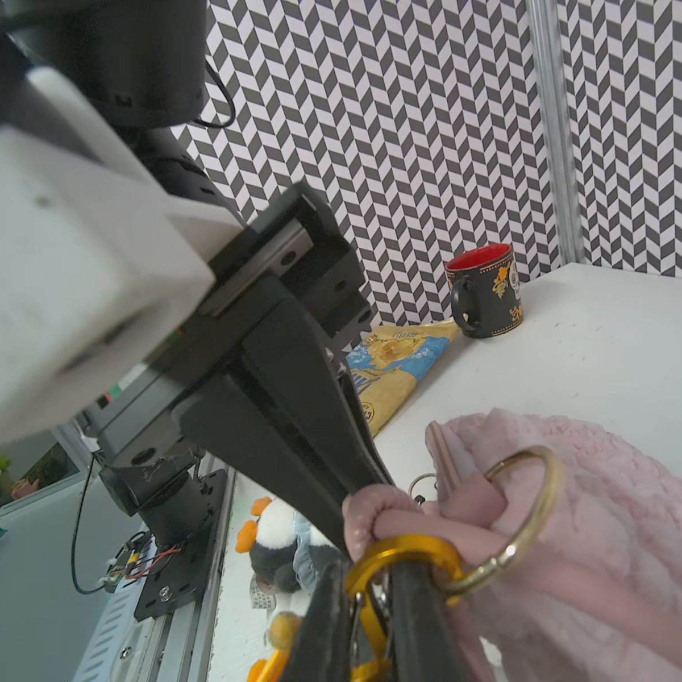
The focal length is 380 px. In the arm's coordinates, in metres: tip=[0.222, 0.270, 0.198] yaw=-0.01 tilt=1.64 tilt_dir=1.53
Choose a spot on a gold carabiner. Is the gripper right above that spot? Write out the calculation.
Gold carabiner: pixel (408, 555)
Going straight down, the gripper lands: below the picture
Gap right in the picture ≈ 0.018 m
Gap up in the picture ≈ -0.005 m (measured in the arm's xy plane; from this camera angle, the point appears above the landing spot)
Picture right, in the arm's axes = (cos(yaw), sin(yaw)) = (cos(-0.01), sin(-0.01)) = (1.000, -0.010)
Picture up, in the arm's axes = (-sin(yaw), cos(yaw)) = (0.010, 1.000)
Move = gap right · picture right + gap up · picture up = 0.018 · (1.000, -0.010) + (-0.005) · (0.010, 1.000) = (0.018, -0.005) m
Target = tip + move = (0.222, 0.270) + (0.018, -0.005) = (0.240, 0.265) m
Distance to move = √(0.018² + (-0.005)²) = 0.019 m
Lined up (within 0.02 m)? 0.019 < 0.02, so yes
